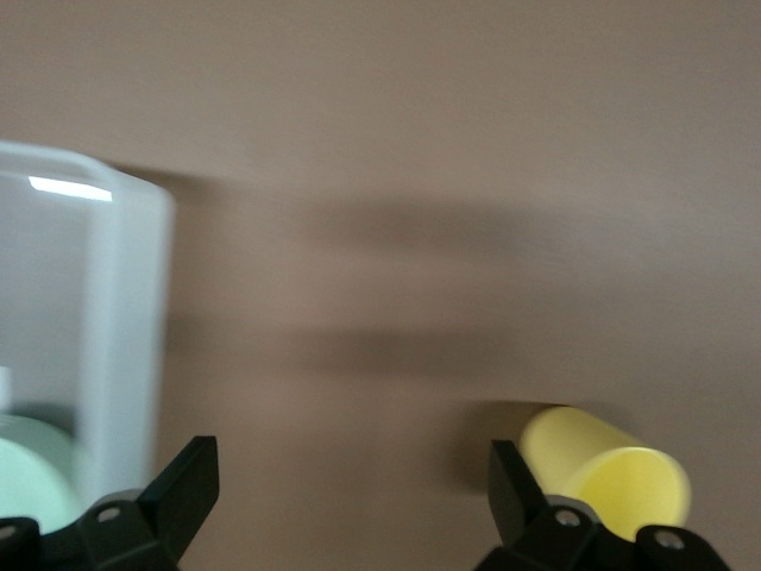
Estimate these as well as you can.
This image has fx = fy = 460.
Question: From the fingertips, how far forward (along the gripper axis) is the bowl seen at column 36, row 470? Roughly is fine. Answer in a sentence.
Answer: The along-axis distance from the fingertips to the bowl seen at column 36, row 470 works out to 4 inches.

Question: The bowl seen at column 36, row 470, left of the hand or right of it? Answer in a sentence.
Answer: To reach the bowl seen at column 36, row 470, the hand has to go left.

